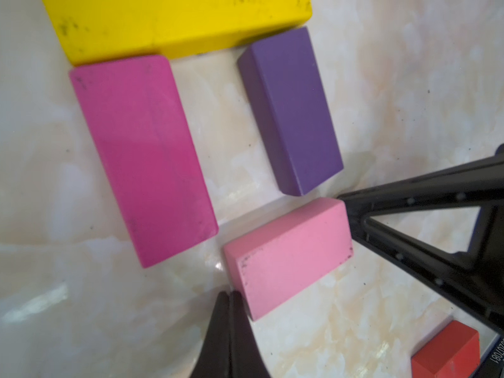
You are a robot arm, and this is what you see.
Do you know how wide the purple block located at 277,63 is, in cm? Return JSON. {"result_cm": 3.1}
Could a parallel gripper set to 4 cm close around the pink block located at 126,92? Return JSON. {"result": true}
Which of the two, the purple block located at 277,63 or the red block located at 448,357, is further from the camera? Return JSON. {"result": "red block"}
Estimate how far from the lens the pink block located at 126,92 is. Measure in cm. Return JSON. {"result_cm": 6.3}
